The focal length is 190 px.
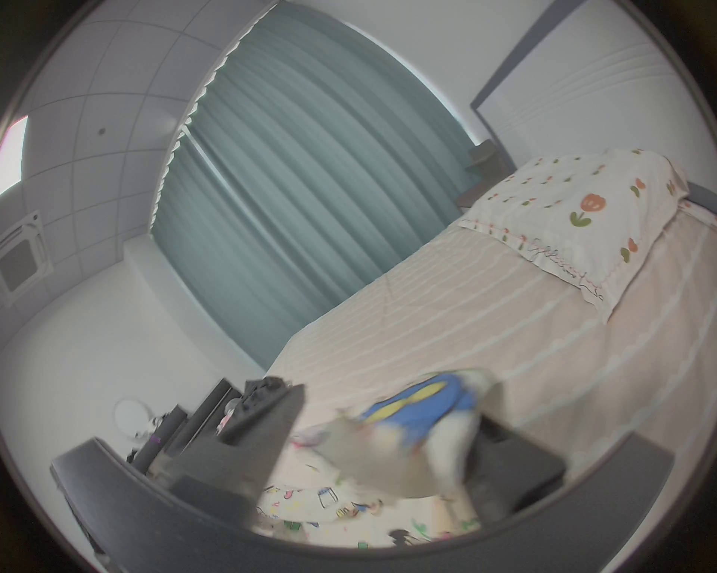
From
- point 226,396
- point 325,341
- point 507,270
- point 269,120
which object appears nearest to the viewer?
point 507,270

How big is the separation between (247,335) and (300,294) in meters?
1.157

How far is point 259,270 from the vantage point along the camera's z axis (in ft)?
5.715

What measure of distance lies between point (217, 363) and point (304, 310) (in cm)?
151.2

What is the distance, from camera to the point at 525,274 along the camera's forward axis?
33.0 centimetres

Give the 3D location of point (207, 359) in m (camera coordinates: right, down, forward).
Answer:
(-1.901, 0.924, 1.961)

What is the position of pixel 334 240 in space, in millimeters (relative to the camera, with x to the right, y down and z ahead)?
(-184, -354, 1470)

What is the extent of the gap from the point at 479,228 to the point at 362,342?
58.9 centimetres

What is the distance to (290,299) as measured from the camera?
5.926ft

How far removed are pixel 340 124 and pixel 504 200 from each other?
120.1cm

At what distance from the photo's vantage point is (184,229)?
5.756 feet

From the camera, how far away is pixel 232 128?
118.5 centimetres

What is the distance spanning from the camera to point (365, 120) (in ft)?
3.466

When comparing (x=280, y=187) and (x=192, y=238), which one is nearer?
(x=280, y=187)

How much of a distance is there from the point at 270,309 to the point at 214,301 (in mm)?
934

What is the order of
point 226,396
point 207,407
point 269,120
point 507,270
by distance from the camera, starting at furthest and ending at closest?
point 226,396, point 207,407, point 269,120, point 507,270

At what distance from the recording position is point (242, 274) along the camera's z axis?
1818mm

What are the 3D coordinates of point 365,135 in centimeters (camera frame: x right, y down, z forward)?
(4.9, -102.3, 110.2)

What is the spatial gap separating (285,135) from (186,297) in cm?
240.0

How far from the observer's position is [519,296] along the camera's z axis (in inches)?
12.14

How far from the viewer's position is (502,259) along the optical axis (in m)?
0.426

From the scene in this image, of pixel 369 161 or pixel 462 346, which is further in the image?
pixel 369 161

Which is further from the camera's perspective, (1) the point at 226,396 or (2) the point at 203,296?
(2) the point at 203,296
